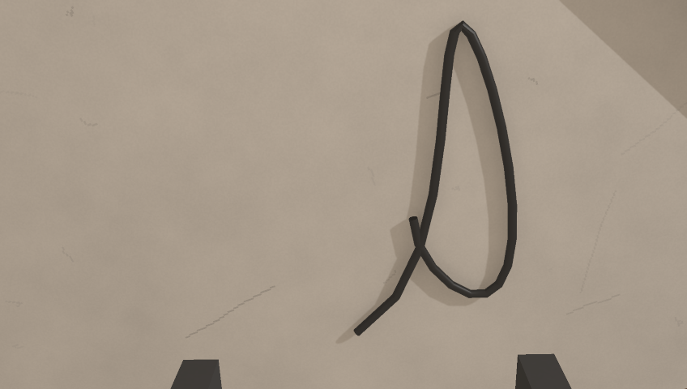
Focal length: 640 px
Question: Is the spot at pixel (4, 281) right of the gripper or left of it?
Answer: left

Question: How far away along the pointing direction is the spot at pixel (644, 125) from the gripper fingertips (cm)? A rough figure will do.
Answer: 12 cm

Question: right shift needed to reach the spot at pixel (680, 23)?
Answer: yes

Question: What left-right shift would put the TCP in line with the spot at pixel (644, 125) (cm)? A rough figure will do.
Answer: right by 11 cm

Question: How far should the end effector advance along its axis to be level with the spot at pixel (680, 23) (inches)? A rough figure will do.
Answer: 5 in

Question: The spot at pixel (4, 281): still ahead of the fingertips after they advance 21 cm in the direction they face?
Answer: no

